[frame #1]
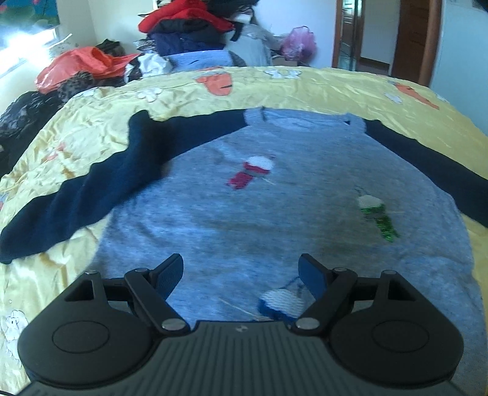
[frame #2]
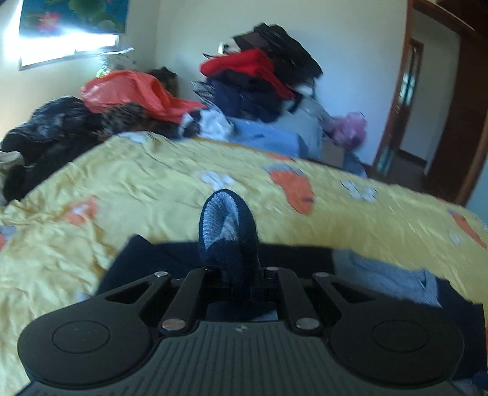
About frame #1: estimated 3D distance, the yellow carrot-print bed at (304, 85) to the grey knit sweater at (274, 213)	38.6 centimeters
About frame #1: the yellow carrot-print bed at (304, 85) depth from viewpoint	46.5 centimeters
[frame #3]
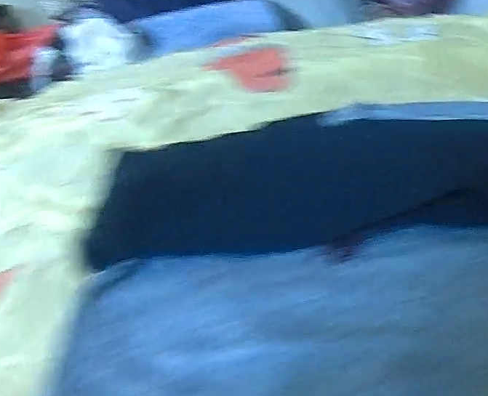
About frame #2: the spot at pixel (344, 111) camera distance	194.4 centimeters
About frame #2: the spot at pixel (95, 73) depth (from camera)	155.3 centimeters
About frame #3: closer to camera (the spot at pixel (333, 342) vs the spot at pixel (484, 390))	The spot at pixel (484, 390)
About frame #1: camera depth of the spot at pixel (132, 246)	20.8 centimeters
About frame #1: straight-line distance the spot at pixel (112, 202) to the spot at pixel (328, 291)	24.8 centimeters
